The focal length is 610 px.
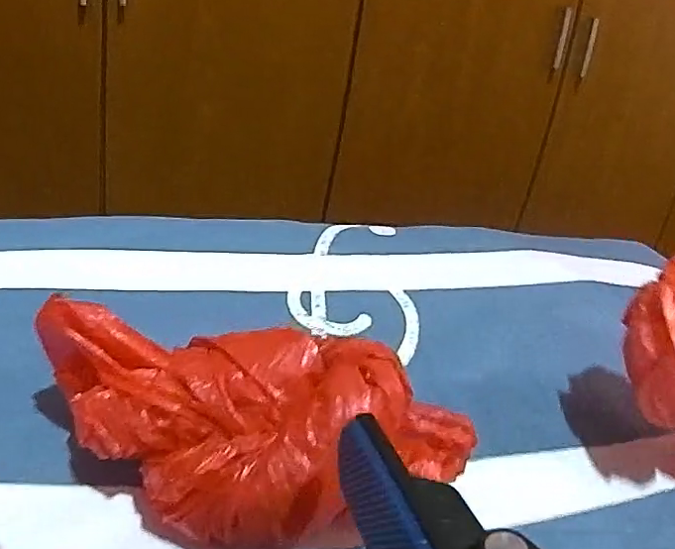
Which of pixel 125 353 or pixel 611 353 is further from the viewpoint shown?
pixel 611 353

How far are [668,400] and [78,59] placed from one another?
88.3 cm

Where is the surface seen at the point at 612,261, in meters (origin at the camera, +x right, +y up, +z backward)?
(0.183, 0.008, -0.373)

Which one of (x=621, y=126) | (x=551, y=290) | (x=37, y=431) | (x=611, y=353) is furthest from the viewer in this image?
(x=621, y=126)

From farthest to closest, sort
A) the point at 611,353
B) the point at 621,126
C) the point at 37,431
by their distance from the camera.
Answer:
1. the point at 621,126
2. the point at 611,353
3. the point at 37,431

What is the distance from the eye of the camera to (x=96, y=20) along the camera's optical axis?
79.6 cm

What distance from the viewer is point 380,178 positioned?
3.382 ft

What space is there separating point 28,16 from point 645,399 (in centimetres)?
90.4

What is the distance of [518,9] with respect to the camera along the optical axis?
2.925ft

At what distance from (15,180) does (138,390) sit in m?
0.92

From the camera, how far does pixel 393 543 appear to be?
0.09 m

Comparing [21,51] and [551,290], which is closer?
[551,290]

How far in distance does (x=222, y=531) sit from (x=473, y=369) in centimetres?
14.5

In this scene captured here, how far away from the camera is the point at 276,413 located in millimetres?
162

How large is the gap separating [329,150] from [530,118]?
14.22 inches

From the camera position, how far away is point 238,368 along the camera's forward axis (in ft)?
0.55

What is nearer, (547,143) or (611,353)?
(611,353)

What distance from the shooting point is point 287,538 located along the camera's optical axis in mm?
157

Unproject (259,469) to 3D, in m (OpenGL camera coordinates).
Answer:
(-0.019, -0.051, -0.154)

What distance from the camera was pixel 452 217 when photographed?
109.6 cm

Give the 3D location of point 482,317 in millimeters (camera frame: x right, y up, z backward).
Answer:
(72, -21, -295)

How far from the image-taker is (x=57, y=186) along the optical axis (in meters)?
0.94

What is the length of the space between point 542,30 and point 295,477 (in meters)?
0.95
